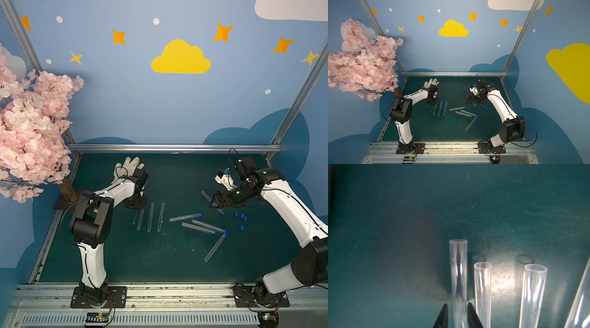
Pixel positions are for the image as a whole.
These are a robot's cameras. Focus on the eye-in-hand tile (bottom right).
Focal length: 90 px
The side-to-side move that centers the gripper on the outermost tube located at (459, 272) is 0.001 meters to the right.
